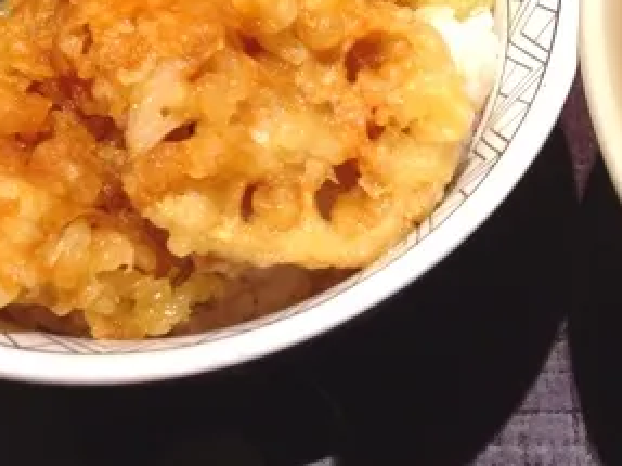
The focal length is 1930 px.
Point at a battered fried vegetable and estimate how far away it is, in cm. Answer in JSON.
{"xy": [267, 107], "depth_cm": 34.6}
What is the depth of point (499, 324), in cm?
37.7
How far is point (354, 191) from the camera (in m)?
0.36
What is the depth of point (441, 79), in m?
0.35
